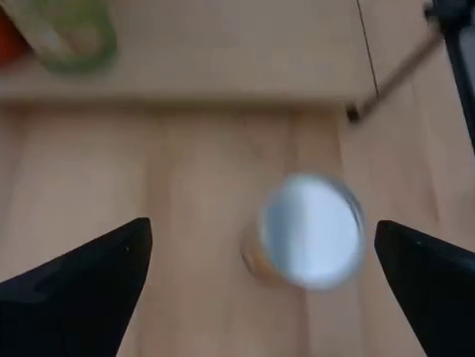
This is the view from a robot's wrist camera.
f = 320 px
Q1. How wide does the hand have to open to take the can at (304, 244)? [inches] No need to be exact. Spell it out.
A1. three inches

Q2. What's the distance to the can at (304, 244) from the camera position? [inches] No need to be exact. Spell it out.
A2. seven inches

